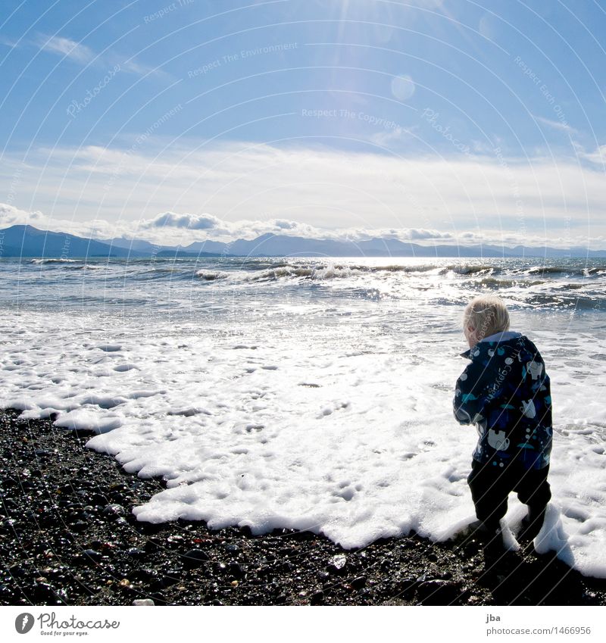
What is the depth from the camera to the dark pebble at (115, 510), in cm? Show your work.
Edges: (103, 510), (125, 513)
Real size across the line of sight ≈ 18.7 cm
Size in the image = √((125 − 103)² + (513 − 510)²) = 22 px
Focal length ≈ 450 px
Distance from the camera = focal length × real size / size in the image = 450 × 18.7 / 22 = 382.5 cm
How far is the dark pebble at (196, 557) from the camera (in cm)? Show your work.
Edges: (183, 564), (204, 551)
Real size across the line of sight ≈ 17.6 cm
Size in the image = √((204 − 183)² + (564 − 551)²) = 25 px
Distance from the camera = focal length × real size / size in the image = 450 × 17.6 / 25 = 316.8 cm
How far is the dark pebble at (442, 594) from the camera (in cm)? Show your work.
Edges: (417, 593), (461, 593)
Real size across the line of sight ≈ 29.1 cm
Size in the image = 461 − 417 = 44 px
Distance from the camera = focal length × real size / size in the image = 450 × 29.1 / 44 = 297.6 cm
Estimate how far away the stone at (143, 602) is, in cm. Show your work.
Edges: (132, 602), (154, 602)
Real size across the line of sight ≈ 14.0 cm
Size in the image = 154 − 132 = 22 px
Distance from the camera = focal length × real size / size in the image = 450 × 14.0 / 22 = 286.4 cm
